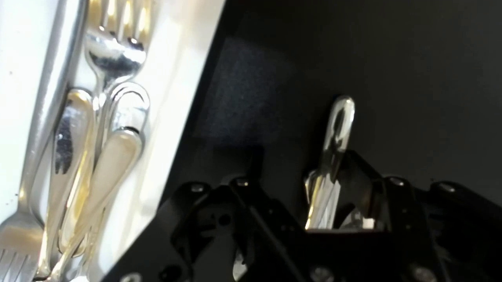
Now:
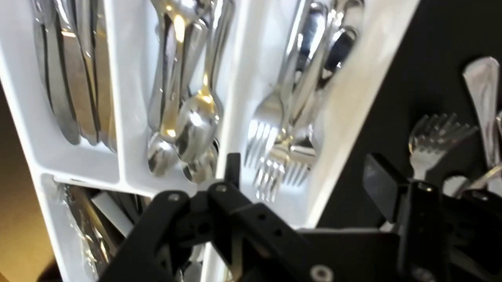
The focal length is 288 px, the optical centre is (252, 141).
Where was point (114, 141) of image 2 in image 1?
out of view
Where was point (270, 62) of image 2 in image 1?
[9, 165]
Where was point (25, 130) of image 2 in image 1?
out of view
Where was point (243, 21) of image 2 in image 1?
out of view
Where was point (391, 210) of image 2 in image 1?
on the gripper
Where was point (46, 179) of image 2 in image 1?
out of view
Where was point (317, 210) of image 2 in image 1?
out of view
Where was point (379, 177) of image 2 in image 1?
on the gripper
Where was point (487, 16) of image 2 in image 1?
[305, 135]
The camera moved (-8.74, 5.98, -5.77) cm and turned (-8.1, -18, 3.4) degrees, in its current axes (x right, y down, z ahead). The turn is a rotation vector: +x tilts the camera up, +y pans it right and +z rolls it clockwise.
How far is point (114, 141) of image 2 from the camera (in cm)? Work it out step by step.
Same point in image 1: out of view, so can't triangulate
Estimated depth ≈ 29.3 cm
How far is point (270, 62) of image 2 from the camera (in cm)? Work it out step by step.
Same point in image 1: (9, 165)
Lens distortion: small
Corrected for the turn = (9, 165) rotated by (8.1, 18, -3.4) degrees = (136, 133)
Shift in x = 136 - 270 = -134 px
Pixels from centre = 136 - 252 = -116 px
Depth = (focal length * move right - pixels from centre * move ahead) / shift = (288 * (-8.74) - (-116) * (-5.77)) / (-134) = (-2517.12 - 669.32) / (-134) = -3186.44 / (-134) = 23.8 cm
